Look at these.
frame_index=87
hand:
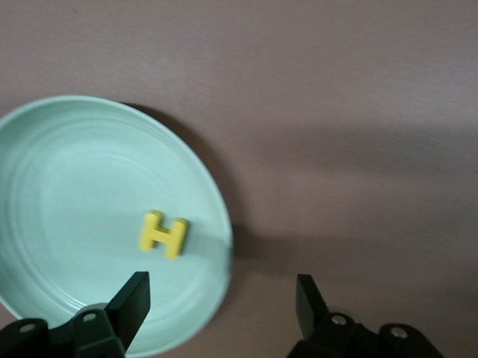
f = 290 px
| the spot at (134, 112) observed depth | 17.8 centimetres. |
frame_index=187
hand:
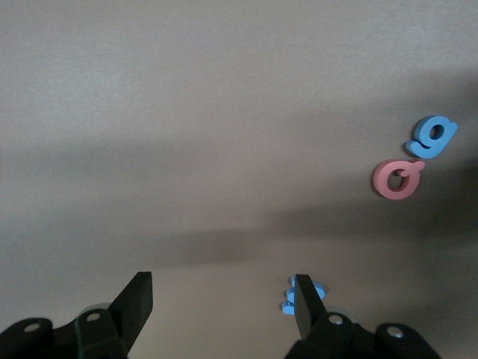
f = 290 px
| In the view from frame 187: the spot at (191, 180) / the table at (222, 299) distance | 12.0 centimetres. |
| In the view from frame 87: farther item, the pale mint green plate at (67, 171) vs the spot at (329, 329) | The pale mint green plate at (67, 171). |
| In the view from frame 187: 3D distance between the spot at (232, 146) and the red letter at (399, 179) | 13.9 centimetres. |
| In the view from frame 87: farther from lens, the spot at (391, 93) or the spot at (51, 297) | The spot at (51, 297). |
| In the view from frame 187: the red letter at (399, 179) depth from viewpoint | 23.5 centimetres. |
